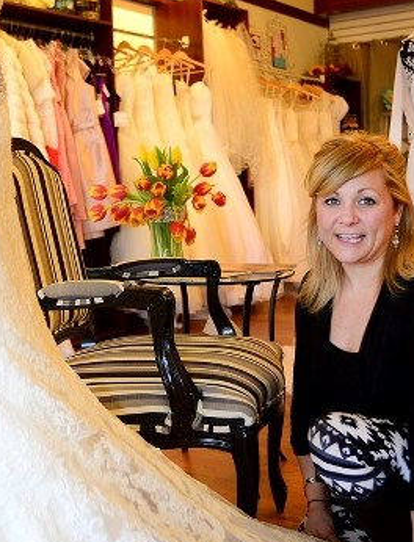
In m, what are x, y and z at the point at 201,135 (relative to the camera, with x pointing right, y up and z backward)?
(-0.04, 0.88, -5.62)

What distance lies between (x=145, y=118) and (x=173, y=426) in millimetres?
3624

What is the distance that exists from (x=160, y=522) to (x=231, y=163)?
16.0 ft

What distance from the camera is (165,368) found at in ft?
6.10

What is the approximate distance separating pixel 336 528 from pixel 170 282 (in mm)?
1230

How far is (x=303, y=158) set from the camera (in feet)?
22.9

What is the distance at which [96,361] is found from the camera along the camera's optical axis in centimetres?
204

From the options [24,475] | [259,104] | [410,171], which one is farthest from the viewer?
[259,104]

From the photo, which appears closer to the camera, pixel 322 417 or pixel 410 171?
pixel 322 417

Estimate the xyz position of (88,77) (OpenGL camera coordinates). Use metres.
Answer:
(-0.68, 1.10, -4.93)

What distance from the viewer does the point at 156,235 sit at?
122 inches

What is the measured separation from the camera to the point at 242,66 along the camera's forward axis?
239 inches

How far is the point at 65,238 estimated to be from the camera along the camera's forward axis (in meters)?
2.46

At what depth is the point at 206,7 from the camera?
614cm

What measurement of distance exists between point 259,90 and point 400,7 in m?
2.57

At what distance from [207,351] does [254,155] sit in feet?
14.0

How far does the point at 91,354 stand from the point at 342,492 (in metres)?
0.77

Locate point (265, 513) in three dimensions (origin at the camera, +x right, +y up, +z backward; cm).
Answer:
(16, -67, -234)

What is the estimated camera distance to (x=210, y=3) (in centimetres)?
615

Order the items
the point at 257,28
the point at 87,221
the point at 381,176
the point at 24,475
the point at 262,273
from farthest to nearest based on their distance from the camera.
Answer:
the point at 257,28 > the point at 87,221 > the point at 262,273 > the point at 381,176 > the point at 24,475

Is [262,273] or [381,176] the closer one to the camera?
[381,176]

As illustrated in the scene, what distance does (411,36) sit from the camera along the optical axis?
3.57m

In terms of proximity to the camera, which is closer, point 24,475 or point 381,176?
point 24,475
